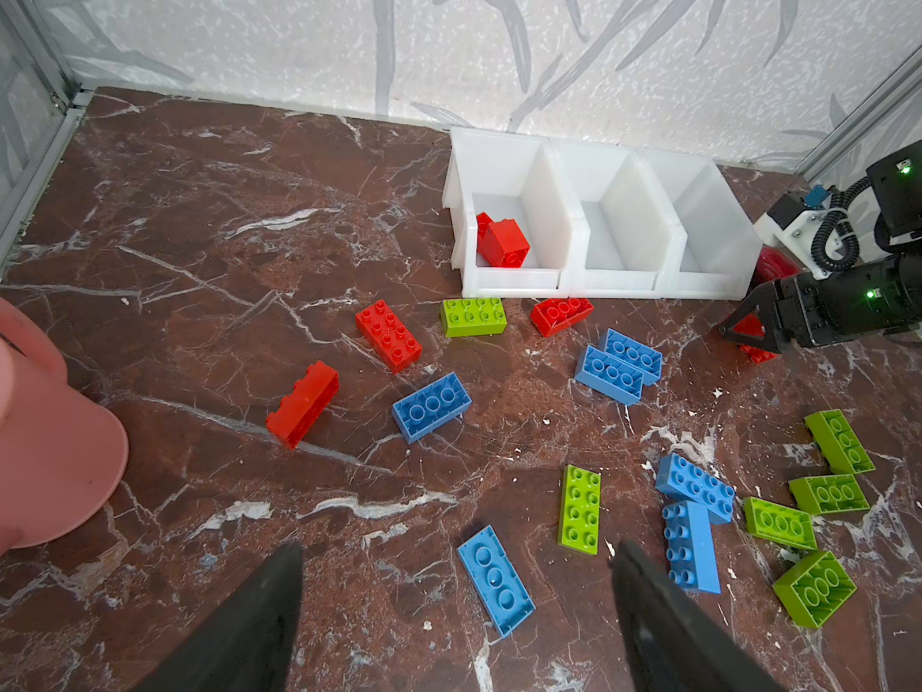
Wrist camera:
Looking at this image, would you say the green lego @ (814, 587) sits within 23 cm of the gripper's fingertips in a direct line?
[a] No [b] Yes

[a]

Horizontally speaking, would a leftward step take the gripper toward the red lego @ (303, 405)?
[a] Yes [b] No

[a]

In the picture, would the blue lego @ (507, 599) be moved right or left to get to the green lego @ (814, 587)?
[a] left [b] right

[b]

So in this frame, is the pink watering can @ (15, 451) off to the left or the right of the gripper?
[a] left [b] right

[a]

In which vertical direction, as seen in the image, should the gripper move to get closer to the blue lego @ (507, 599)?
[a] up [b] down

[b]

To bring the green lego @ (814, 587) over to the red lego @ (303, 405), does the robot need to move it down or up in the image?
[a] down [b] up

[b]

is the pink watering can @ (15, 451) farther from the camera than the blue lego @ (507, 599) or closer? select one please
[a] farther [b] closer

[b]

